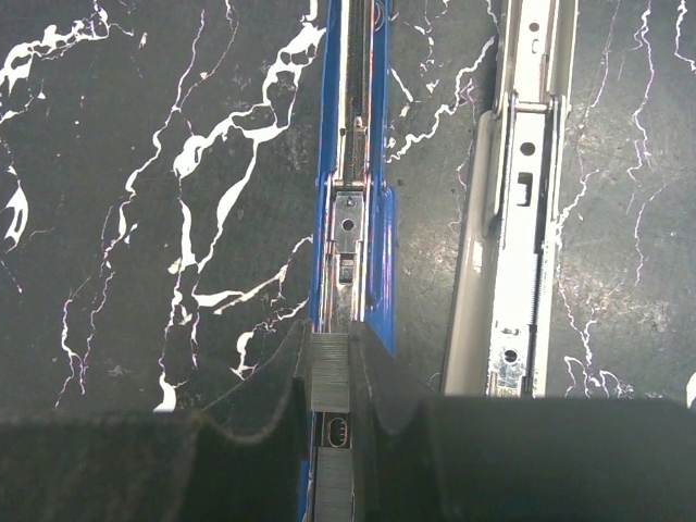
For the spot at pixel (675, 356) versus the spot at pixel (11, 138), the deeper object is the spot at pixel (11, 138).
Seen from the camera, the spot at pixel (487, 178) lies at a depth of 7.1 in.
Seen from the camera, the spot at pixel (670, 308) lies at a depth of 6.9 in.
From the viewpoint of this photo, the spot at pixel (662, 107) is 7.2 in away.
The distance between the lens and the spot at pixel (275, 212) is 7.9 in.
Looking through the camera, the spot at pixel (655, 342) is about 6.8 in away.
